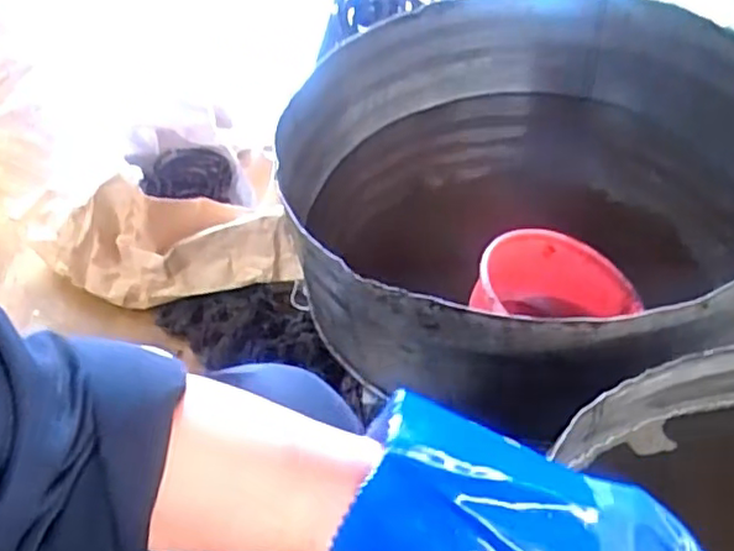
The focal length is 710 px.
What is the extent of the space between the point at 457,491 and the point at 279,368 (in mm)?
182

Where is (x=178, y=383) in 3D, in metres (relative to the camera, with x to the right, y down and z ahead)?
(-0.094, 0.054, 0.355)

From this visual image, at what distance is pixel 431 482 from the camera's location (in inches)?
12.35

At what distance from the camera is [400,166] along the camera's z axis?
1128mm

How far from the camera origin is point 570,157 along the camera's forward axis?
3.594 feet

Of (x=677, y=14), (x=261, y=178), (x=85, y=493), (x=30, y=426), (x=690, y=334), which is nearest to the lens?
(x=30, y=426)

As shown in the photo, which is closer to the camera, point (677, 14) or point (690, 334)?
point (690, 334)

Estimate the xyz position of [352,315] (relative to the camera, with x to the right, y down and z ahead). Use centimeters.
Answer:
(-1.3, 4.0, 69.4)

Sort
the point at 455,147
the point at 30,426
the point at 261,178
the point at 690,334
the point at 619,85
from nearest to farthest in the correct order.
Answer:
1. the point at 30,426
2. the point at 690,334
3. the point at 619,85
4. the point at 455,147
5. the point at 261,178

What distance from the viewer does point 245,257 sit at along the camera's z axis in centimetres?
103.4

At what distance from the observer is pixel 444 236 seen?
1.189 m

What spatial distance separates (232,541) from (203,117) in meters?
1.062

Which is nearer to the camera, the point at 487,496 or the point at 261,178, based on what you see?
the point at 487,496

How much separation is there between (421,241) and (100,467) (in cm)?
90.4

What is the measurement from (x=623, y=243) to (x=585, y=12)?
0.370 m

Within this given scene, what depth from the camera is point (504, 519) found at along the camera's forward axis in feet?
1.049

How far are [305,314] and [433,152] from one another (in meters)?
0.318

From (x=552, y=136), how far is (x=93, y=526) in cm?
91.0

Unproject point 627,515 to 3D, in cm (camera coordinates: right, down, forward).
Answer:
(12.7, 11.7, 33.3)

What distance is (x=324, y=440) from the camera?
372mm

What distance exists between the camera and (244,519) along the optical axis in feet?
1.161

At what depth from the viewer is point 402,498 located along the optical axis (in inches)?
12.69

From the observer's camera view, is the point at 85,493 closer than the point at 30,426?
No
